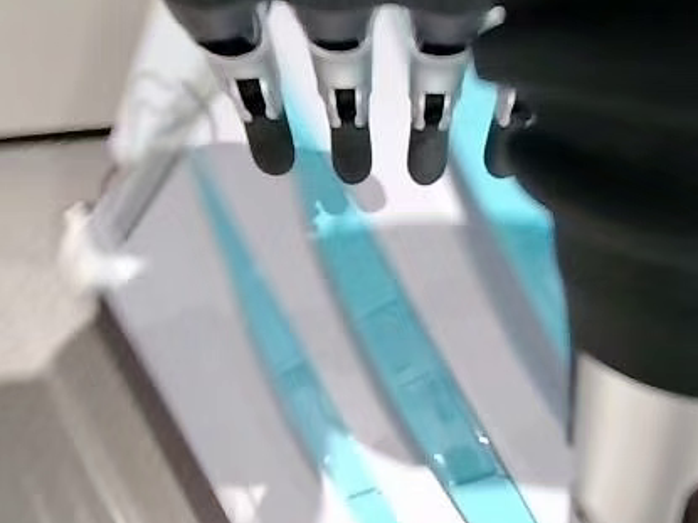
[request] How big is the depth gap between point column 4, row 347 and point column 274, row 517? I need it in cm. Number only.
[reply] 19.7
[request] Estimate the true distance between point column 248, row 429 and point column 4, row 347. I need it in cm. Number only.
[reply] 34.1
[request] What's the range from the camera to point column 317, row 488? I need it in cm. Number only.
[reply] 32.0
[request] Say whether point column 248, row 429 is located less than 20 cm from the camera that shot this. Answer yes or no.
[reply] No.
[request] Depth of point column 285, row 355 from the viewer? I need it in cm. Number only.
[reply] 31.7
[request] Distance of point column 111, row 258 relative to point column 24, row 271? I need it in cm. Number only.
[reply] 22.0
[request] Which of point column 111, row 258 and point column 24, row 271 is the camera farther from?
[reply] point column 24, row 271
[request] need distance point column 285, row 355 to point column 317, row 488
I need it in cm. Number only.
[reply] 9.1
